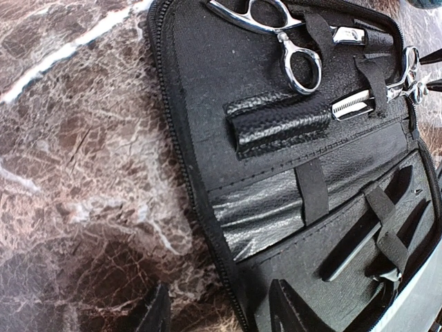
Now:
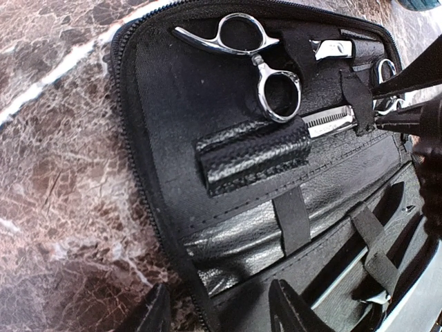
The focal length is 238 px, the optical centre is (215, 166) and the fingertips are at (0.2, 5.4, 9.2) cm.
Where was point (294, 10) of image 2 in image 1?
out of view
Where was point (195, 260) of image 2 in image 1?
[222, 223]
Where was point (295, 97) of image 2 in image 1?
[316, 75]
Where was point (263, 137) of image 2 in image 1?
[288, 107]
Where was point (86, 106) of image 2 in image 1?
[120, 66]
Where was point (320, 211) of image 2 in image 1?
[337, 184]
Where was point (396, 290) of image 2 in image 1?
[406, 270]
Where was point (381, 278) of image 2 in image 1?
[392, 256]
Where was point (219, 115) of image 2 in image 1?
[248, 83]
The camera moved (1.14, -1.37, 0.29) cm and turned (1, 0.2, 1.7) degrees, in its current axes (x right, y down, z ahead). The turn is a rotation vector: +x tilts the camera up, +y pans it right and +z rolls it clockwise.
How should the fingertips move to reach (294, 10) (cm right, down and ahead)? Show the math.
Match in image 1: out of view, so can't triangulate
Depth ~ 10.2 cm
Right of the camera ~ 4.2 cm
Down from the camera ~ -8.2 cm
Offset = (right, down, depth) - fingertips = (4.2, -8.2, 10.2) - (0.2, 5.4, 9.2) = (4.0, -13.6, 1.0) cm
Would the fingertips close on that exact spot? no
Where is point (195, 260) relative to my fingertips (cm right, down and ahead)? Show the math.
Match in image 1: (222, 223)
Lens distortion: too large to triangulate
Depth ~ 9.3 cm
Right of the camera ~ -0.8 cm
Down from the camera ~ 3.9 cm
Offset = (right, down, depth) - fingertips = (-0.8, 3.9, 9.3) - (0.2, 5.4, 9.2) = (-1.0, -1.5, 0.1) cm
Would the fingertips close on that exact spot? maybe
